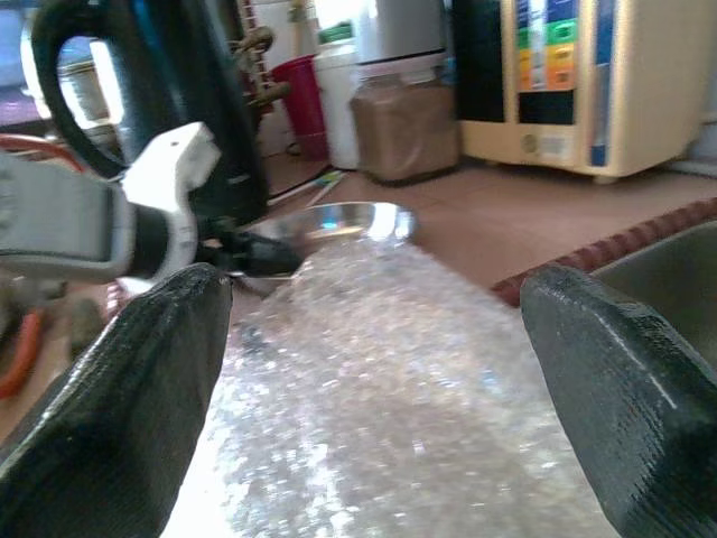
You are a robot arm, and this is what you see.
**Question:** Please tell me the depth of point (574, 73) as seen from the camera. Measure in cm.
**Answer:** I'd estimate 40.1 centimeters.

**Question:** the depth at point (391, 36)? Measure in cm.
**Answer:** Close to 51.6 centimeters.

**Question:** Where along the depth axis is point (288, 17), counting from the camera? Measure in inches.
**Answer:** Depth: 32.5 inches.

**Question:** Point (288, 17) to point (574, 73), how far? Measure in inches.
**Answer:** I'd say 23.9 inches.

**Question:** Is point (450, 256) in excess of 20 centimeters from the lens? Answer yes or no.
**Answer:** Yes

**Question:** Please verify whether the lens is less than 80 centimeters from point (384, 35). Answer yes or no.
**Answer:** Yes

